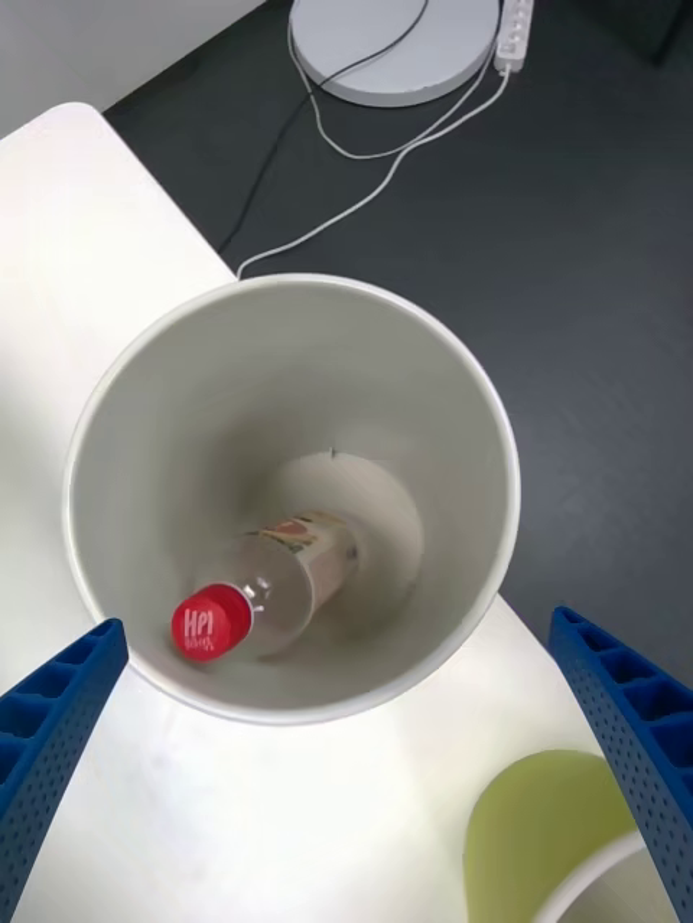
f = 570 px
Let's figure out how wide the red cap is. ~3.7 cm
Please tell me the depth of the bottle as seen from the camera. ~28.8 cm
